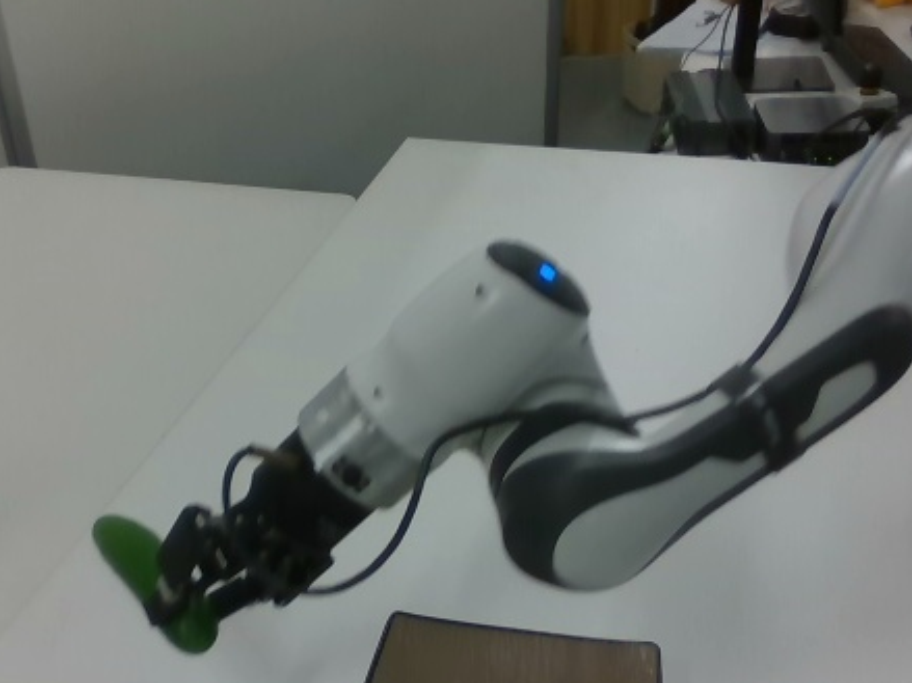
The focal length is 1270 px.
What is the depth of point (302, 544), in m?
0.806
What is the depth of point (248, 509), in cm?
80.9
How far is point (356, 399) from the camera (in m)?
0.761
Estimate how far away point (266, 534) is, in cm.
82.4
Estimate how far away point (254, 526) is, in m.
0.810
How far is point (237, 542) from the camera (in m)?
0.817
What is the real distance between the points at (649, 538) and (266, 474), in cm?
24.1
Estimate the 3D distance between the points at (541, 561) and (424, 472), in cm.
9.6
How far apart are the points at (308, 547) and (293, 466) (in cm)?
5.3
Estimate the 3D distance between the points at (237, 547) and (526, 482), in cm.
20.1
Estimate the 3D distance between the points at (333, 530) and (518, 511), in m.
0.132
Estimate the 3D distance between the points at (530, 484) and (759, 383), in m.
0.137
